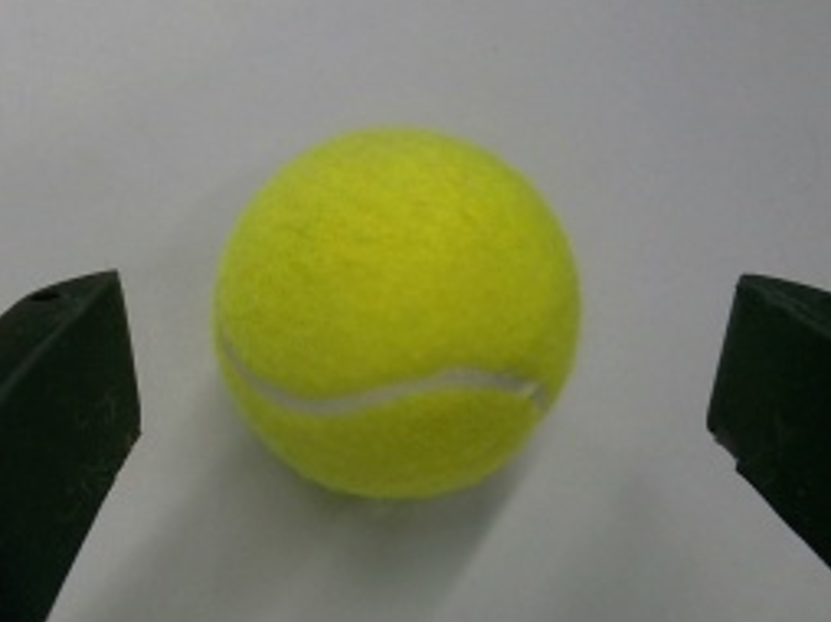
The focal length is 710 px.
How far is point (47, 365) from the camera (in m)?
0.079
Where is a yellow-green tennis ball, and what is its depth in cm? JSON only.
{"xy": [400, 306], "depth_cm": 10.1}
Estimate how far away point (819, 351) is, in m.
0.080
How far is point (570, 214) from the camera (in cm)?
19.8
